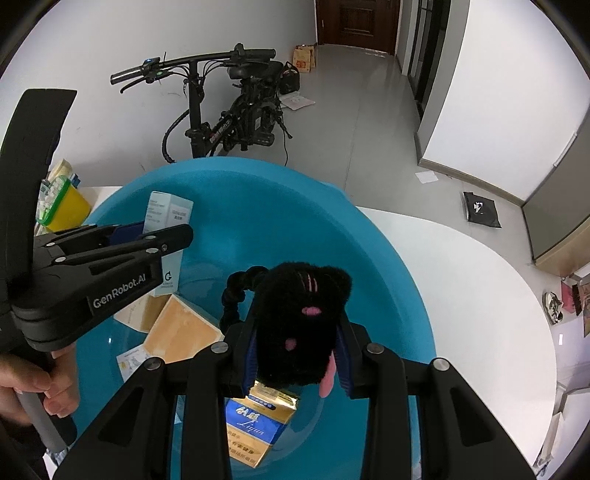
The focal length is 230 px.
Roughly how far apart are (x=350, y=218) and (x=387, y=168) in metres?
1.31

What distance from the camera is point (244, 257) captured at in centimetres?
22.5

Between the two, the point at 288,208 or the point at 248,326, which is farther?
the point at 288,208

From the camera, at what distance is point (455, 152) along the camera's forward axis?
104.0 centimetres

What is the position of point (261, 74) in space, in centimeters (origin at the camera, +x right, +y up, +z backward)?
(-16.3, 89.0, -92.1)

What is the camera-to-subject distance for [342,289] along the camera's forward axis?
103 millimetres

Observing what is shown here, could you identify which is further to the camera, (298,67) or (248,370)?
(298,67)

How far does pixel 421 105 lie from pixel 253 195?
2194 mm

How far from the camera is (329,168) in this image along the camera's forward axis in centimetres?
127.2

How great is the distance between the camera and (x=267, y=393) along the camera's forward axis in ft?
0.53

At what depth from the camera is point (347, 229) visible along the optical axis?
142mm

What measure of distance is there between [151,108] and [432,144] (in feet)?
4.89

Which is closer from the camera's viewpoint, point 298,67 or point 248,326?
point 248,326

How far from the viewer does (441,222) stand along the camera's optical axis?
1.07 m

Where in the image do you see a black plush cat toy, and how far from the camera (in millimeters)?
[300,321], 92 millimeters

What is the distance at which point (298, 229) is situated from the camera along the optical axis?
0.560 ft

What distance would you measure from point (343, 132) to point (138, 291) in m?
1.61

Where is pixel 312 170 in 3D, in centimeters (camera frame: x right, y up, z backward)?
(11.3, 44.6, -127.2)
